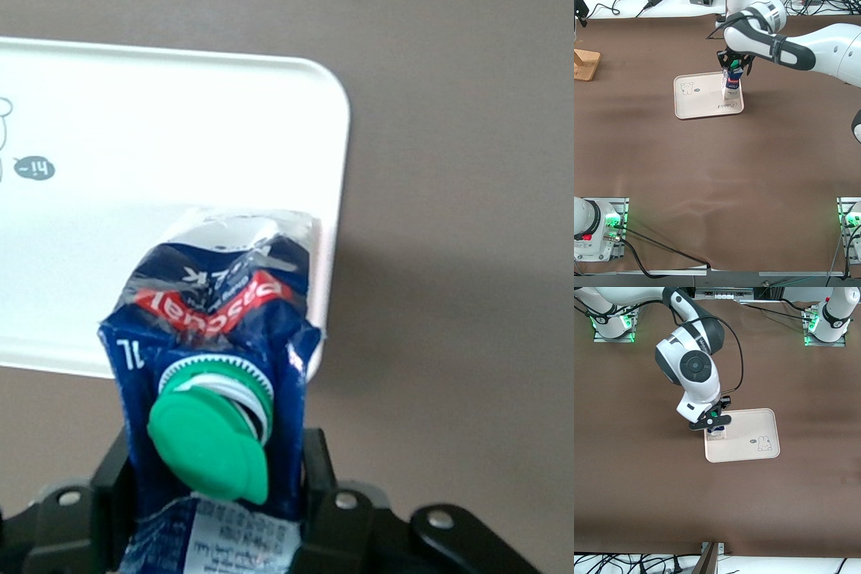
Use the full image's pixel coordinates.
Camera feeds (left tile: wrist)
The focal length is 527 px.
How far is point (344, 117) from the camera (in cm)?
32.2
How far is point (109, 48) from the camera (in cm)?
32.1
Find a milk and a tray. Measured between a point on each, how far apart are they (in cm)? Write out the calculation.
Milk: pixel (216, 346), depth: about 13.2 cm
Tray: pixel (94, 117), depth: about 33.4 cm
Difference in the image plane: about 14.9 cm
Depth difference = 33.4 - 13.2 = 20.2 cm
Straight-line distance = sqrt(difference in the image plane^2 + depth difference^2) = sqrt(14.9^2 + 20.2^2) = 25.1 cm
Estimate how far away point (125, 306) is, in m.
0.136
